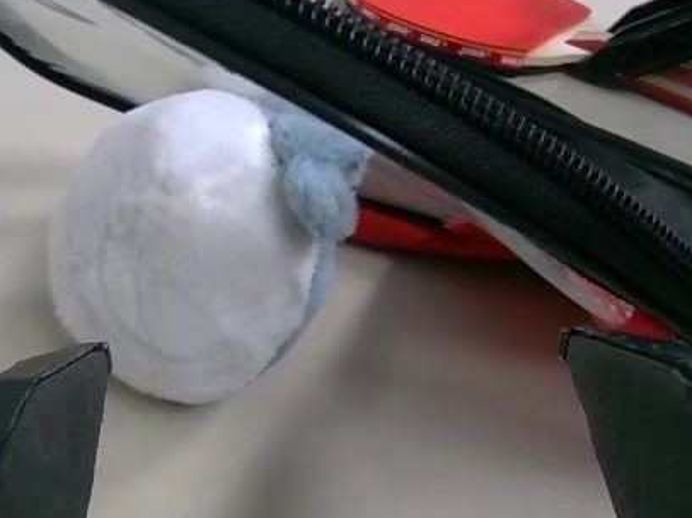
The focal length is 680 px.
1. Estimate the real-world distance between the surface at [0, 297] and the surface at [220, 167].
approx. 3.5 in
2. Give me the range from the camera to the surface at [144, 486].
approx. 5.6 in
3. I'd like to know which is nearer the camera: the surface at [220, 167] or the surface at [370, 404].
the surface at [220, 167]
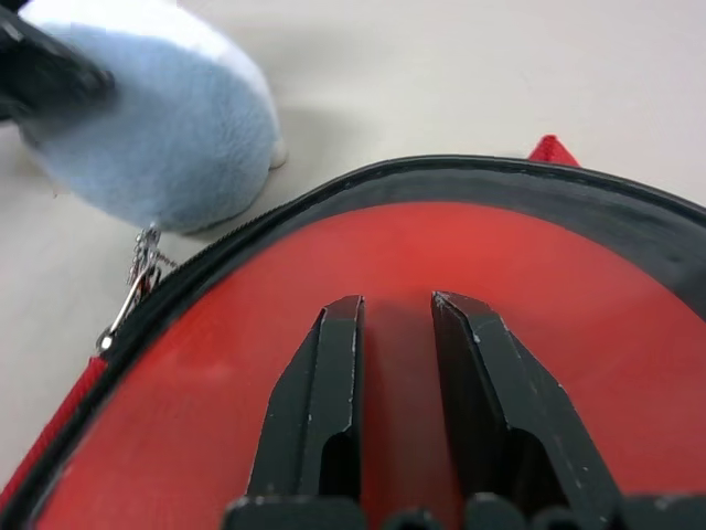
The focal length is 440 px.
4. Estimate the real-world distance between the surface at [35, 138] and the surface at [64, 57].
approx. 1.0 in
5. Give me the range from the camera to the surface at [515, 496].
approx. 2.5 in
